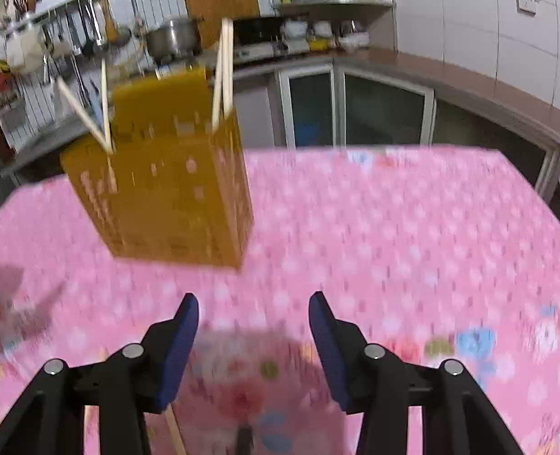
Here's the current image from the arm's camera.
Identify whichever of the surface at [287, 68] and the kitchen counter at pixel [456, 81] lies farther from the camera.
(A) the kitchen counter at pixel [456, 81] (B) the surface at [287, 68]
(B) the surface at [287, 68]
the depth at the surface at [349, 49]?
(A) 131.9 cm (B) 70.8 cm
(A) 131.9 cm
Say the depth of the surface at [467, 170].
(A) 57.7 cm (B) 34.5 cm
(B) 34.5 cm
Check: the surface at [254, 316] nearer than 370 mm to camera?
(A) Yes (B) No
(A) Yes
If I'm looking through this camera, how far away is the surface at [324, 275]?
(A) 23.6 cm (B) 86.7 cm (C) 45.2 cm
(A) 23.6 cm
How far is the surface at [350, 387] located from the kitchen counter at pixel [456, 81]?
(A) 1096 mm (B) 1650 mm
(A) 1096 mm
